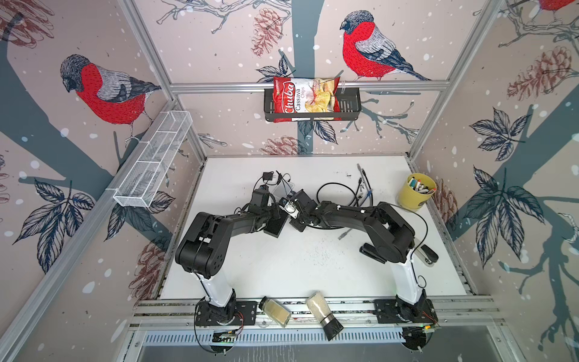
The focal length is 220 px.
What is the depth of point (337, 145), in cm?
125.9
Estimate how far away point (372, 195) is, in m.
1.069
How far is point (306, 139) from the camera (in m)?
1.229
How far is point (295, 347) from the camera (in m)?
0.680
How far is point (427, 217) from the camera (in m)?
0.998
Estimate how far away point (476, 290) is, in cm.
83.5
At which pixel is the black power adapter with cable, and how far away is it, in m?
(266, 176), 1.132 m
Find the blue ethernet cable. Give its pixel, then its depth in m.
(369, 192), 1.067 m
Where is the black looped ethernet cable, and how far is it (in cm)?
(335, 183), 111.8 cm
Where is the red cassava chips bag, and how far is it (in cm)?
(295, 99), 91.3 cm
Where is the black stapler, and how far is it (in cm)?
(370, 251), 85.6 cm
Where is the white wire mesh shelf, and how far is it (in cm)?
(149, 168), 77.1 cm
